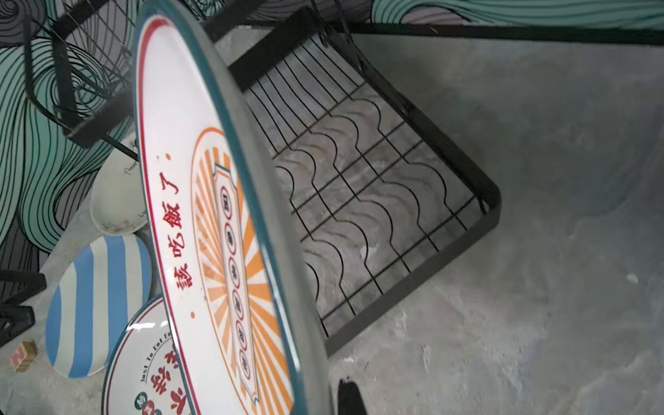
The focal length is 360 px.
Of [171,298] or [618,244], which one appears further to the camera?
[618,244]

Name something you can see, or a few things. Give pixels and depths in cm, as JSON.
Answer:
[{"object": "orange-sunburst plate", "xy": [222, 269], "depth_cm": 17.2}]

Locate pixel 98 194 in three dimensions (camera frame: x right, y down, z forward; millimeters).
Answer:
(-406, -22, 616)

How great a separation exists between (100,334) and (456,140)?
551 millimetres

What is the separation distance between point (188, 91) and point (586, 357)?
366 millimetres

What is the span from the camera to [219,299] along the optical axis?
0.591 feet

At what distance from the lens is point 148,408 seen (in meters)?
0.44

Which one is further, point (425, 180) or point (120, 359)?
point (120, 359)

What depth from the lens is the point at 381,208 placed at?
0.42 m

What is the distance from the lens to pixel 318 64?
1.760 ft

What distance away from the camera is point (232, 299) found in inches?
6.51

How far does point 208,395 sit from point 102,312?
1.434 ft

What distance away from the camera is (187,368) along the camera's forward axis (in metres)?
0.21

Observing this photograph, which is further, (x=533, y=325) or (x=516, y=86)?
(x=516, y=86)

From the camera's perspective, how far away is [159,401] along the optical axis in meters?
0.44

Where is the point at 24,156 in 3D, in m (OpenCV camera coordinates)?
(-0.536, -0.083, 0.611)

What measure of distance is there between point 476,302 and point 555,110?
0.737ft

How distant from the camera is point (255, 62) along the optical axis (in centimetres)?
55.5
